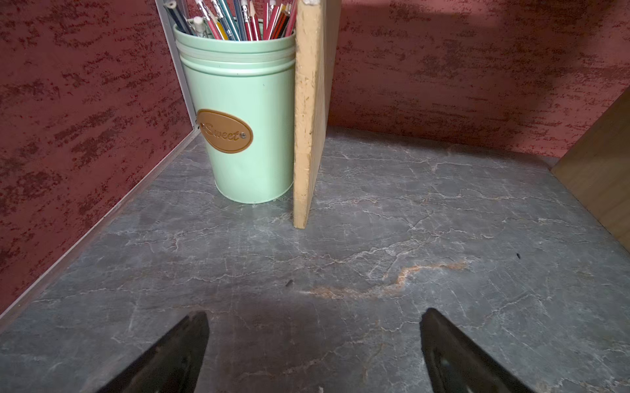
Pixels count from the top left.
> How far should you strafe to line up with the mint pencil cup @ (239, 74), in millimetres? A rough figure will do. Answer in a sentence.
I need to move sideways to line up with the mint pencil cup, and the move is 58 millimeters to the left.
> find the forward offset of the mint pencil cup from the fingertips along the gripper's pointing direction
Report lengths in millimetres. A rough figure will do. Answer in a sentence.
Along where the gripper points, the separation between its tips and the mint pencil cup is 133 millimeters.
> Compute the up-down displacement of the mint pencil cup from the gripper's pointing axis in the gripper's frame. Report lengths in millimetres. A rough figure will do. Answer in a sentence.
The gripper's vertical error to the mint pencil cup, expressed in its own frame, is 89 millimeters up.
